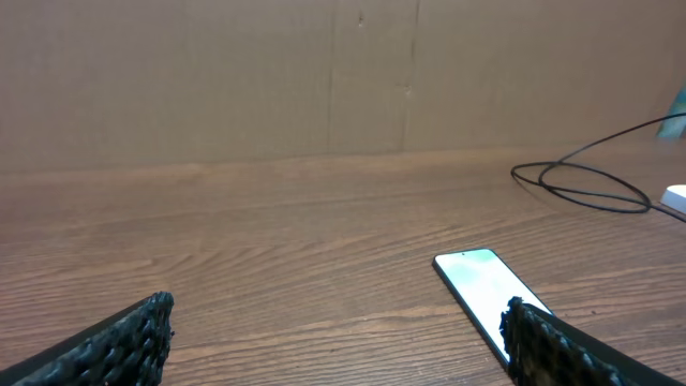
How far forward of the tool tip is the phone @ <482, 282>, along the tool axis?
206 mm
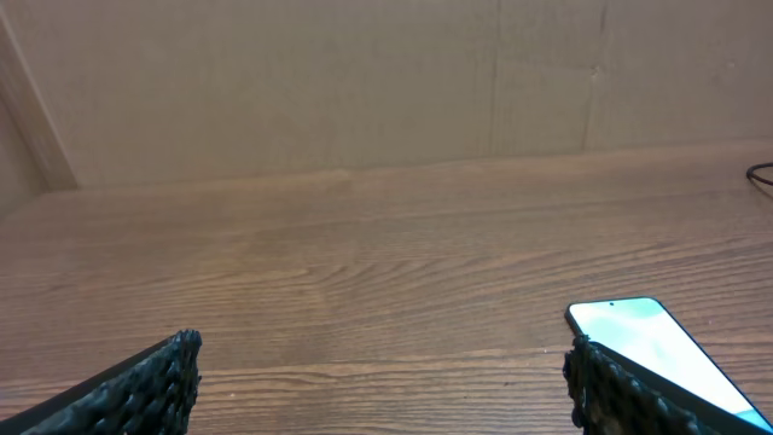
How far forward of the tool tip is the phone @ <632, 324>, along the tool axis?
161 mm
